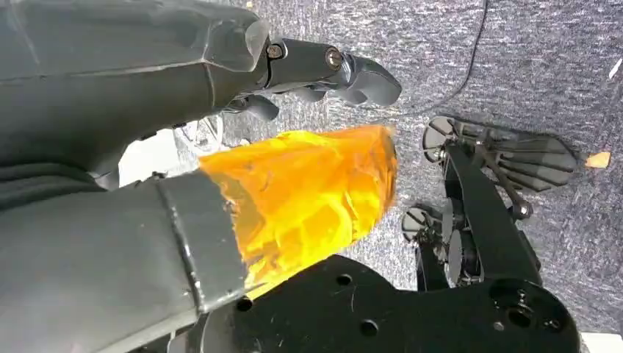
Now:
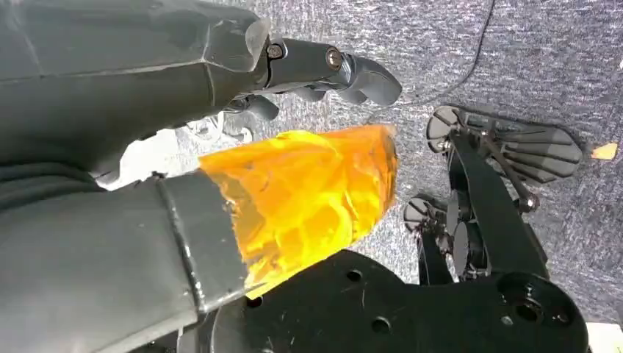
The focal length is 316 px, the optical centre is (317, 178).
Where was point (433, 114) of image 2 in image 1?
[429, 124]
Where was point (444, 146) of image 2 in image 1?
[439, 156]
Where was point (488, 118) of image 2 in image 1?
[483, 128]
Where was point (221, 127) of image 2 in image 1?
[220, 139]
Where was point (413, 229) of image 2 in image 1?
[412, 239]
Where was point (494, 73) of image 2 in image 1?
[488, 83]
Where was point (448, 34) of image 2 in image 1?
[442, 46]
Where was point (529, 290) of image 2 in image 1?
[521, 296]
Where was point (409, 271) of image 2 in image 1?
[408, 281]
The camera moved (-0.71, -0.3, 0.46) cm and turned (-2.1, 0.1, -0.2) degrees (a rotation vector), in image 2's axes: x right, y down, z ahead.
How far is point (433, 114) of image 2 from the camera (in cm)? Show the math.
Match in image 1: (429, 124)
Lens distortion: small
Corrected for the turn = (429, 124) rotated by (2.1, -0.1, 0.2) degrees = (429, 112)
Disparity in x = 429 − 433 = -4 px, too small to triangulate
Depth ≈ 62.9 cm
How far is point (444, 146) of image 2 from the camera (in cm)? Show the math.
Match in image 1: (439, 156)
Lens distortion: small
Corrected for the turn = (439, 156) rotated by (2.1, -0.1, 0.2) degrees = (439, 145)
Disparity in x = 439 − 444 = -5 px, too small to triangulate
Depth ≈ 58.0 cm
